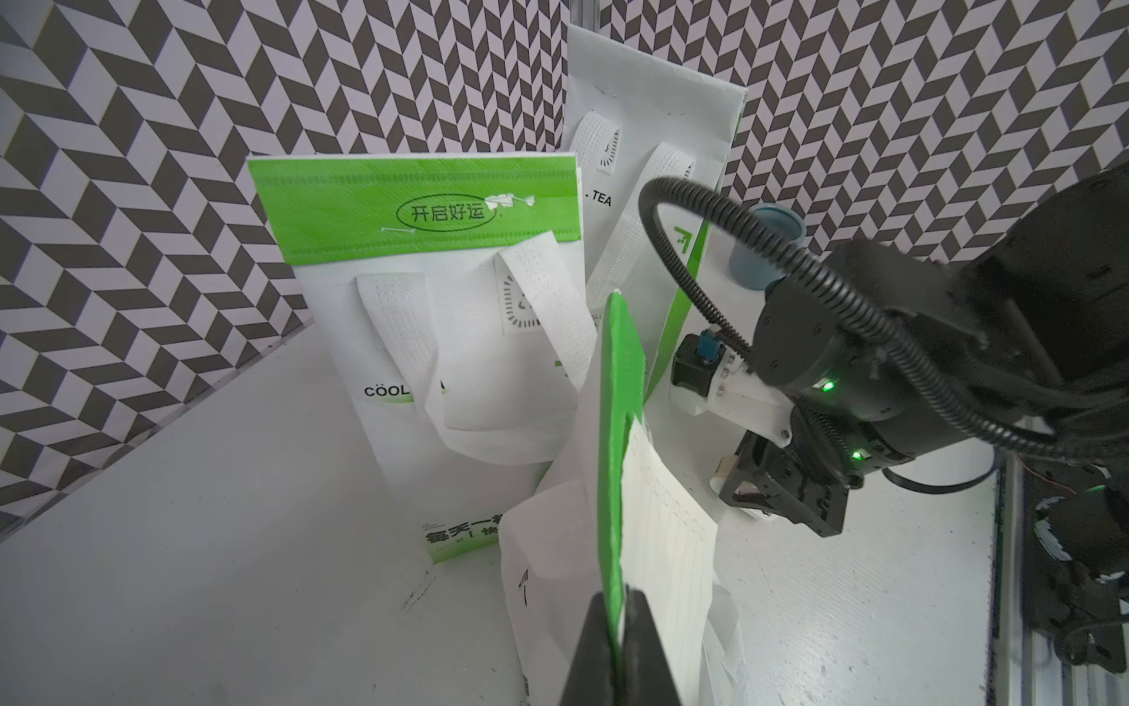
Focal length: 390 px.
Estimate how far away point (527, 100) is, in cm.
57.9
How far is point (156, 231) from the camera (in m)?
0.31
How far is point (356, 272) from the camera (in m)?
0.15
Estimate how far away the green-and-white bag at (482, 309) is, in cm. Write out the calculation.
Real size ≈ 11.7 cm
Endpoints: (336, 364), (583, 272)
Apparent size = √((583 - 336)² + (364 - 272)²) = 264 px
Depth = focal length · real size / apparent size = 390 · 11.7 / 264 = 17.3 cm
